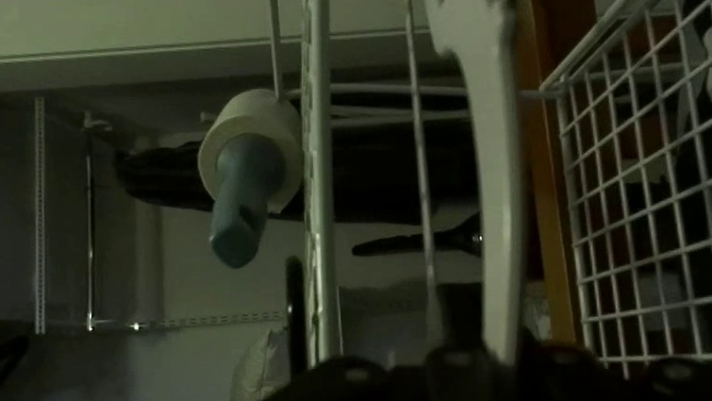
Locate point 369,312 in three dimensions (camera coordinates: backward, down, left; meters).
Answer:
(-2.098, 0.345, -0.040)

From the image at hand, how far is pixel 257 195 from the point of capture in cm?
35.2

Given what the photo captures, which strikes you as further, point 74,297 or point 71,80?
point 74,297

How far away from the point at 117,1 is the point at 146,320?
1.006 meters

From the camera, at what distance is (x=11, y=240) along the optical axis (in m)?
1.713

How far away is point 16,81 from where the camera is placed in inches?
62.52

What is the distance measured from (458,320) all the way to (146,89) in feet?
5.673

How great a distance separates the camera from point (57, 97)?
1775mm

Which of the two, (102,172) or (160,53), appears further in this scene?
(102,172)

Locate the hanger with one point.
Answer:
(491, 133)

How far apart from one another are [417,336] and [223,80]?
940mm

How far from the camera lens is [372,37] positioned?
1.536 meters

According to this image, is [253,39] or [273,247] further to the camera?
[273,247]

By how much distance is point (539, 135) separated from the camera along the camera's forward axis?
0.665 meters

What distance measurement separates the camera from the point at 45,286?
5.692ft

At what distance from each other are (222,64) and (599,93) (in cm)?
125.9

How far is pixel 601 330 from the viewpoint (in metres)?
0.475

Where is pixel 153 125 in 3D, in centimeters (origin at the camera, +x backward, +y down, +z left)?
(-202.9, -21.5, 59.2)
